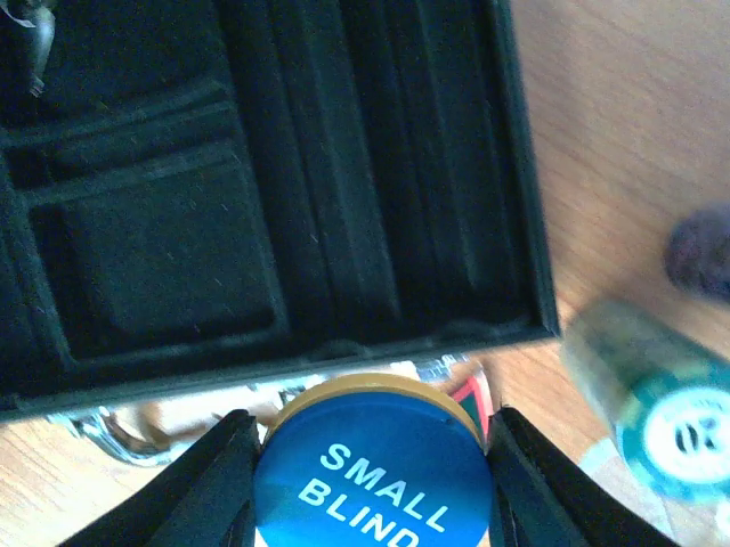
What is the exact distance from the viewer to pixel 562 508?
61mm

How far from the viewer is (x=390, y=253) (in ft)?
0.573

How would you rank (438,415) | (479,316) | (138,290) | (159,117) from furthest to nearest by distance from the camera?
1. (138,290)
2. (159,117)
3. (479,316)
4. (438,415)

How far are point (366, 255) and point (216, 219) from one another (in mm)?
67

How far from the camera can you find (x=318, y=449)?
0.085m

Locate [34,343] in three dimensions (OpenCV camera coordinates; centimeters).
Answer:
(-15.5, 3.3, 20.7)

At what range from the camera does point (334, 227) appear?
179 millimetres

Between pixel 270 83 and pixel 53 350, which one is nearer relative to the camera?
pixel 270 83

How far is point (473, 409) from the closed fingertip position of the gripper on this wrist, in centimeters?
10.8

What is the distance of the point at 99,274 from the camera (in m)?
0.200

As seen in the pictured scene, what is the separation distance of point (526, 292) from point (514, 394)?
5.7 centimetres

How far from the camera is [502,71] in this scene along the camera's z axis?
0.462 feet

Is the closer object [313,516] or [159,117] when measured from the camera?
[313,516]

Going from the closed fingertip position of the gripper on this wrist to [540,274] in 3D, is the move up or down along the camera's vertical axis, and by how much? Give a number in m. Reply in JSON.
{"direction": "up", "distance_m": 0.033}

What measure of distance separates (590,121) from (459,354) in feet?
0.336

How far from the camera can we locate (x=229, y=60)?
0.169 metres

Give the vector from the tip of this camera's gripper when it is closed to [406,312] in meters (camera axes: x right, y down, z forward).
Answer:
(0.014, -0.019, 0.073)

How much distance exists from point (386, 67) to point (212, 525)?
0.508 feet

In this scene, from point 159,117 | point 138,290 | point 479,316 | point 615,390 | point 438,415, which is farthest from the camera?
point 138,290

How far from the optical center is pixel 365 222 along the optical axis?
17.1cm

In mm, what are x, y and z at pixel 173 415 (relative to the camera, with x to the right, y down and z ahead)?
(-93, 69, 215)

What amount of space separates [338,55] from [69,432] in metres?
0.223

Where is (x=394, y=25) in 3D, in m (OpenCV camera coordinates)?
(0.011, -0.092, 0.165)

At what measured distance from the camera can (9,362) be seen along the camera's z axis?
0.209 metres

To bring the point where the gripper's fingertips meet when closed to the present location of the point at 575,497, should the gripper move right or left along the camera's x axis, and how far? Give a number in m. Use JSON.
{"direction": "right", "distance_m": 0.027}

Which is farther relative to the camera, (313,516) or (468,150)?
(468,150)

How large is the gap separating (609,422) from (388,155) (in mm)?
116
